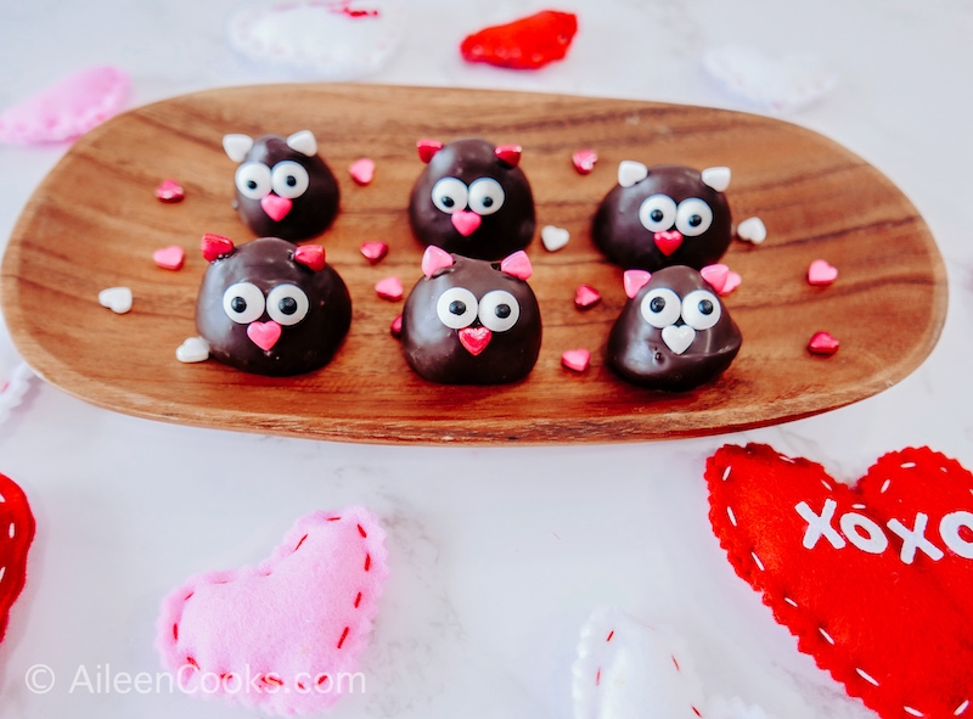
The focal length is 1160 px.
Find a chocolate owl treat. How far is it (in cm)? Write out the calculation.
Position in the image: (271, 305)
Edges: (203, 279), (344, 335)
Span in pixels = sqrt((344 - 203)^2 + (335 - 279)^2) = 152 px
True span ≈ 4.2 cm
Distance = focal length * true span / span in pixels = 1160 * 4.2 / 152 = 32.1 cm
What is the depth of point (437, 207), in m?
0.35
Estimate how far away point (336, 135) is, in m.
0.38
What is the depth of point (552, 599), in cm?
32.1
